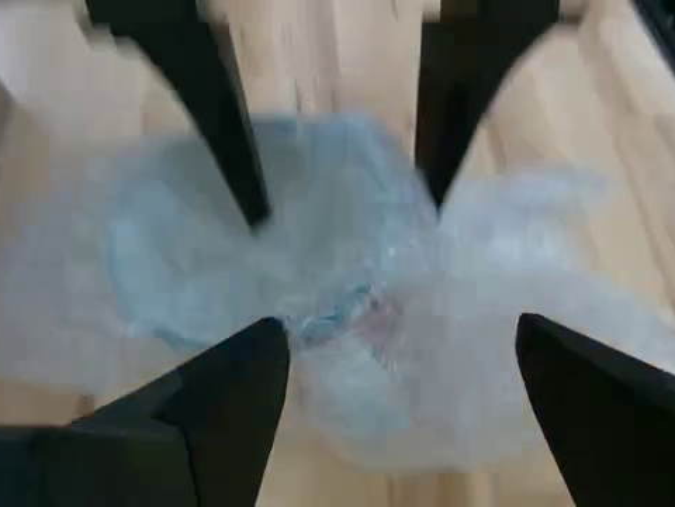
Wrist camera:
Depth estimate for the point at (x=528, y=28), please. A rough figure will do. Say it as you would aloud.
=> one hundred twenty-nine millimetres
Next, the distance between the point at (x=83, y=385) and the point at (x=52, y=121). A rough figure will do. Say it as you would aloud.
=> one hundred ninety-one millimetres
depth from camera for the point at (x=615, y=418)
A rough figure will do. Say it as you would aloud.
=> sixty-nine millimetres
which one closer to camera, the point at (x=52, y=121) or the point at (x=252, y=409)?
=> the point at (x=252, y=409)
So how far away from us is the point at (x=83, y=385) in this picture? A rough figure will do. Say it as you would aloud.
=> two hundred thirty-three millimetres
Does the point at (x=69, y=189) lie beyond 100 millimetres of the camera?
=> yes
